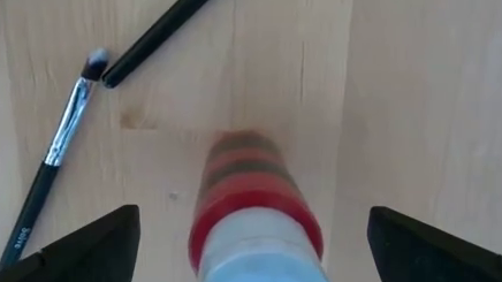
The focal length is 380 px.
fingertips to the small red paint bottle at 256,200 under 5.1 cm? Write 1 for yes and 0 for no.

1

